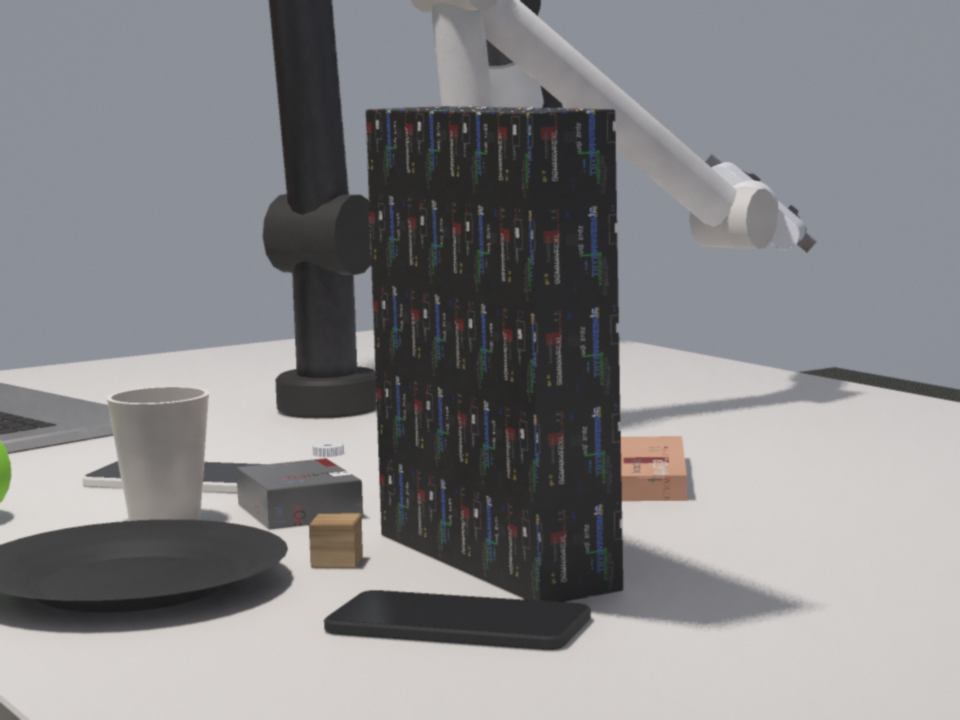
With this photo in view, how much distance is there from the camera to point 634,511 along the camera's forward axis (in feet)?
4.569

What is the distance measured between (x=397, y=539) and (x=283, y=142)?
0.571 metres

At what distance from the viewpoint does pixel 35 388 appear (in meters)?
2.001

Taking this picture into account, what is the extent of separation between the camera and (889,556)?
1251mm

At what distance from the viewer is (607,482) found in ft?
3.845

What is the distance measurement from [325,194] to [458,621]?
0.741 meters

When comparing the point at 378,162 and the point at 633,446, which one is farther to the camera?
the point at 633,446

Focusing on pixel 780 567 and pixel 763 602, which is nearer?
pixel 763 602

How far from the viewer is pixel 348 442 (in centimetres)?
167.3

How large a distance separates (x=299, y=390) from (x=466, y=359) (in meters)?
0.597

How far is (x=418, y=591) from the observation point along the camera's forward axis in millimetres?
1200

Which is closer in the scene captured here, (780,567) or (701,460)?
(780,567)

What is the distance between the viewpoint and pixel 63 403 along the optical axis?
1837 mm

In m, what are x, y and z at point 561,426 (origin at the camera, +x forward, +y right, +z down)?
(1.151, 0.048, 0.039)

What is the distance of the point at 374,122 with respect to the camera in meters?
1.288

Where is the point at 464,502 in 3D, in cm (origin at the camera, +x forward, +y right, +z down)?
(123.0, -1.0, 9.0)

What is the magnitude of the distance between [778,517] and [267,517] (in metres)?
0.357
